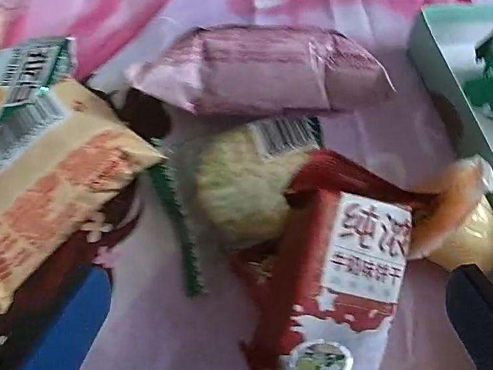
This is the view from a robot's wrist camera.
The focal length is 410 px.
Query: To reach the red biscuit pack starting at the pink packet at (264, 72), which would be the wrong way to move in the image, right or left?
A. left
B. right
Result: A
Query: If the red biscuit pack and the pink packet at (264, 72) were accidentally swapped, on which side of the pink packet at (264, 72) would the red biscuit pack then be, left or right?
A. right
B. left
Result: B
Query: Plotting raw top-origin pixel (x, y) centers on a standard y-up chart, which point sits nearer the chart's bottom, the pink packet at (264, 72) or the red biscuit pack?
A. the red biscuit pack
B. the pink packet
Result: B
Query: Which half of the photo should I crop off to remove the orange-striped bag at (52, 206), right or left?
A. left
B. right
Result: A
